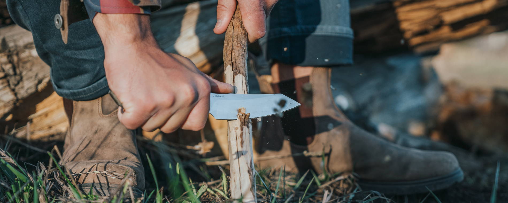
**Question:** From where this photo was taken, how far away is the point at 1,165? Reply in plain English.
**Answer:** The point at 1,165 lies at roughly 33.5 cm from the camera.

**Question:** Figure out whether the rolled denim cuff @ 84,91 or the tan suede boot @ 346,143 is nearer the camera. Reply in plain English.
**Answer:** Between the tan suede boot @ 346,143 and the rolled denim cuff @ 84,91, the one closer to the camera is the rolled denim cuff.

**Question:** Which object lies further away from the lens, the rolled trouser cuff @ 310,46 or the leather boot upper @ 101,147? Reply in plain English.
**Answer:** Between the rolled trouser cuff @ 310,46 and the leather boot upper @ 101,147, the more distant from the lens is the rolled trouser cuff.

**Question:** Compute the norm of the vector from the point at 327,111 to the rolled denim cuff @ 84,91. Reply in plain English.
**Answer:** The 3D distance between the point at 327,111 and the rolled denim cuff @ 84,91 comes to 34.1 cm.

